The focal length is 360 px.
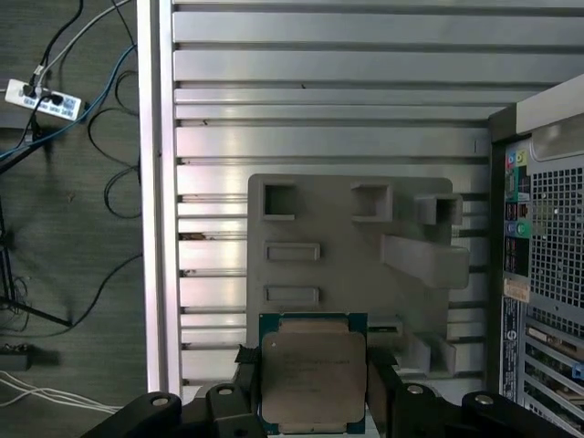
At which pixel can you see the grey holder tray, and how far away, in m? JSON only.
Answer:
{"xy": [348, 247], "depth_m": 0.382}

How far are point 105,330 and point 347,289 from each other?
1.102 metres

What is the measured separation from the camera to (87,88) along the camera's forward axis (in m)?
1.156

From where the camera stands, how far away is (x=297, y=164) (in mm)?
383

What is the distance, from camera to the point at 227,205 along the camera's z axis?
0.383 metres

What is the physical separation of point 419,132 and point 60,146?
3.879 ft

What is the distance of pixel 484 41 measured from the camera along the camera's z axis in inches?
15.05

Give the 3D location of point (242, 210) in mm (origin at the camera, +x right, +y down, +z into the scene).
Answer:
(-51, -15, 383)

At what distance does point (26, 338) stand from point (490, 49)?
1480mm

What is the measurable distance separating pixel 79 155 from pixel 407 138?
1.129 metres

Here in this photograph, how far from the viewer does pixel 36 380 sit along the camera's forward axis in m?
1.212

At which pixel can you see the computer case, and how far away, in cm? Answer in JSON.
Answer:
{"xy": [547, 237], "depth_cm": 31.6}

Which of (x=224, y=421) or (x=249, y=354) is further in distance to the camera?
(x=249, y=354)

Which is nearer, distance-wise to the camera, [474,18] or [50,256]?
[474,18]

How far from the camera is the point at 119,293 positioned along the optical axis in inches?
47.03

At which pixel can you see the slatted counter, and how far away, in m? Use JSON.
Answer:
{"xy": [319, 91], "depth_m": 0.380}

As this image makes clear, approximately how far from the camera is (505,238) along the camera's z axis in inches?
14.73

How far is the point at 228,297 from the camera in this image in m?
0.387

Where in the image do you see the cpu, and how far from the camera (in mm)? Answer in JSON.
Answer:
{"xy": [313, 383], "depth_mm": 147}

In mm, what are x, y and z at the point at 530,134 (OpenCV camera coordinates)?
(224, -84, 334)
